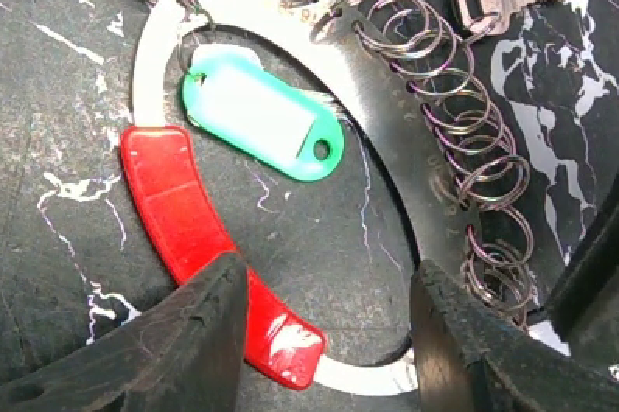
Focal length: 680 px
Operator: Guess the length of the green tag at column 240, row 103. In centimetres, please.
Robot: 4.8 cm.
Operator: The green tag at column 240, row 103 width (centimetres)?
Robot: 2.2 cm.
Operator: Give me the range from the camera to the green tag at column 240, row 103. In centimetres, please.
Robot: 18.1 cm.
